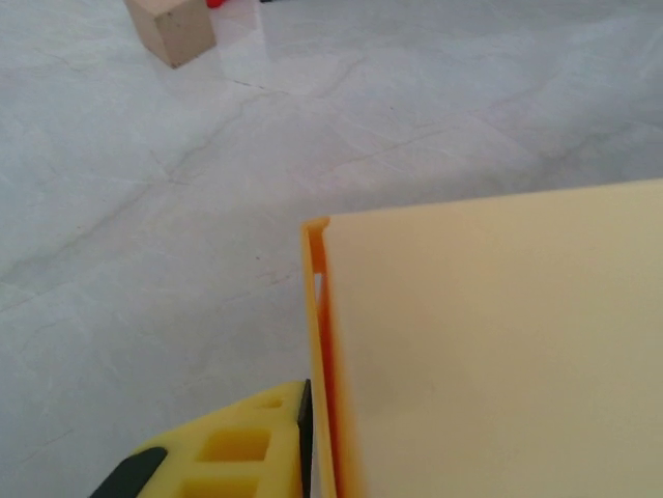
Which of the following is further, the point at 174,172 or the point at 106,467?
the point at 174,172

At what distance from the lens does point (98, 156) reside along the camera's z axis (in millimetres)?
191

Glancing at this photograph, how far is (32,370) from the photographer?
0.145m

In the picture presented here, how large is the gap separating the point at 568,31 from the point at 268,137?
185 mm

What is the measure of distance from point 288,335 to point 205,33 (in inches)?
6.71

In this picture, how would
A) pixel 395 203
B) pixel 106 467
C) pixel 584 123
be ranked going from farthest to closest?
pixel 584 123
pixel 395 203
pixel 106 467

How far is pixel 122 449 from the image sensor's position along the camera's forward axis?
0.133 metres

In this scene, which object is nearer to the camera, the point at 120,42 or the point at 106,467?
the point at 106,467

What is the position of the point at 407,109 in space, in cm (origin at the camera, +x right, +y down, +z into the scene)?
(4.1, -7.1, 20.3)

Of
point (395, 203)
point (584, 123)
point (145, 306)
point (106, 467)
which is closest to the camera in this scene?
point (106, 467)

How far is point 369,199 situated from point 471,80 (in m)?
0.096

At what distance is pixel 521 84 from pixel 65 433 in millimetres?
253

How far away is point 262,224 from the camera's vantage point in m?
0.173

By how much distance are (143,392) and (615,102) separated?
10.00 inches

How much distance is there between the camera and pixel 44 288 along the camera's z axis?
160mm

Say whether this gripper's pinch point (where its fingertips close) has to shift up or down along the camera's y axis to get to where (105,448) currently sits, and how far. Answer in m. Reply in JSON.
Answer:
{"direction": "down", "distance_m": 0.030}

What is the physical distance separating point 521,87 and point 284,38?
5.20 inches

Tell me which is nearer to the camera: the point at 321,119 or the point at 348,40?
the point at 321,119

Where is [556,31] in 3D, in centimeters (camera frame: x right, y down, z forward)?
(13.3, -12.6, 23.2)

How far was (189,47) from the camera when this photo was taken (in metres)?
0.215

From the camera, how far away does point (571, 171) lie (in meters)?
0.185

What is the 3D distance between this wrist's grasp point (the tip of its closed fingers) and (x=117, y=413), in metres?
0.087

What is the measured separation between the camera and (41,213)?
176 mm

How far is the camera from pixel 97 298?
0.517 ft

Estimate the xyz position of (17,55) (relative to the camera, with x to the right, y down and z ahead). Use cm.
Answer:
(-17.2, -10.8, 22.4)

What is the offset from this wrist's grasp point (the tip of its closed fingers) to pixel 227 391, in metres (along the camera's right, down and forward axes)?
(-0.035, 0.014, 0.048)

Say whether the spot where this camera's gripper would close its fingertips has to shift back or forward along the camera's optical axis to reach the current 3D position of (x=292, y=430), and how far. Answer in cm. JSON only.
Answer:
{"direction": "back", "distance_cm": 2.6}
